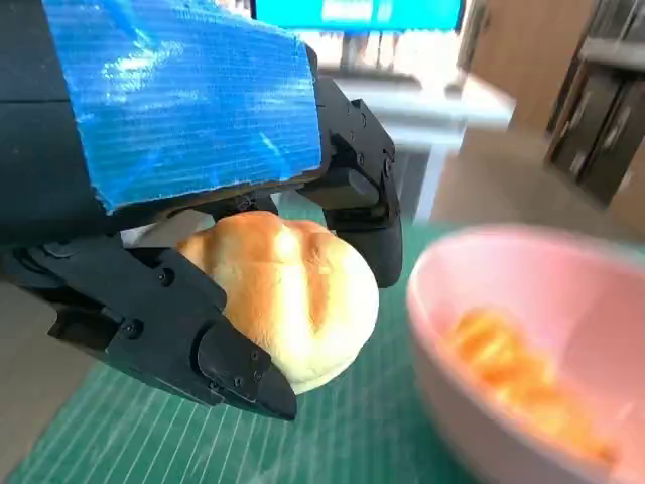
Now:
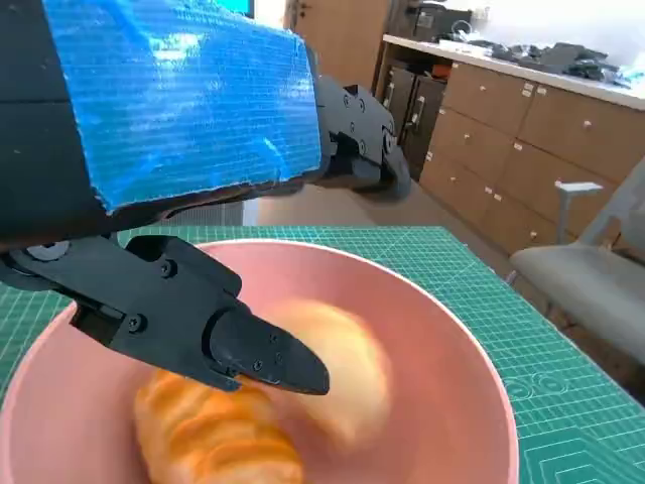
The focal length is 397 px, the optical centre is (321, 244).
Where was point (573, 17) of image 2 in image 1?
out of view
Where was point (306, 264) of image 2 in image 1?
[575, 261]
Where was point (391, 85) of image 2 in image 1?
[585, 95]
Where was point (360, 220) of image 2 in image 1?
hidden
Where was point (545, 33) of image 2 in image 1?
out of view
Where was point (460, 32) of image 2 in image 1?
out of view
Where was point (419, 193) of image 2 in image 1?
[609, 219]
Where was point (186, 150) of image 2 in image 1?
on the gripper
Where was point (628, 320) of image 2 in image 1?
out of view
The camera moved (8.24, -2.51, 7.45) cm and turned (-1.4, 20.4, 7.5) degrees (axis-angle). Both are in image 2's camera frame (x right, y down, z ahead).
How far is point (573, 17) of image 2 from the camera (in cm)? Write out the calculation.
Match in image 1: out of view, so can't triangulate
Estimated depth: about 184.0 cm
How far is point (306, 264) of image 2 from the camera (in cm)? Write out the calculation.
Match in image 1: (575, 261)
Lens distortion: small
Without the rotation = (575, 261) rotated by (1.4, -20.4, -7.5) degrees = (407, 229)
Parallax in x = 407 - 306 = 101 px
Pixels from centre = 407 - 321 = 86 px
Depth = (focal length * move right - pixels from centre * move ahead) / parallax = (397 * 8.24 - 86 * 7.45) / 101 = (3271.28 - 640.7) / 101 = 2630.58 / 101 = 26.0 cm
